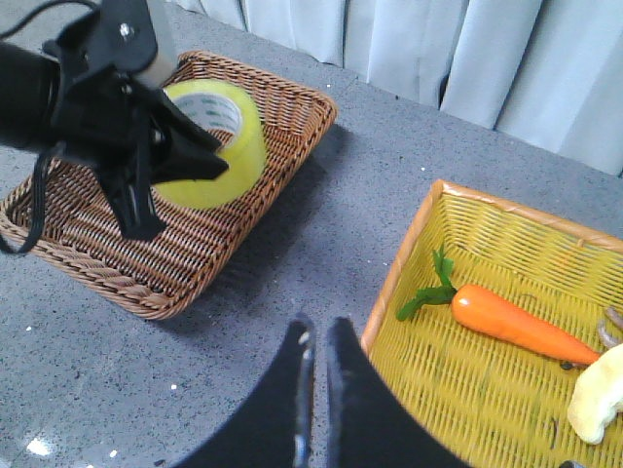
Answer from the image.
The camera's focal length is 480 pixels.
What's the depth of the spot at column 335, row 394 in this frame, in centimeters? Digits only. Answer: 8.1
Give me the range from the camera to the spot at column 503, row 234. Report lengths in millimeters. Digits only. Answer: 498
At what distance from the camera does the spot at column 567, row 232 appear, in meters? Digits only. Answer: 0.470
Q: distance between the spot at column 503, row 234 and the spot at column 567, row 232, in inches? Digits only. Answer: 2.3
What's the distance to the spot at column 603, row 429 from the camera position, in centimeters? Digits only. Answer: 39.7
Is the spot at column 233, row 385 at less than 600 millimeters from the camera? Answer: Yep
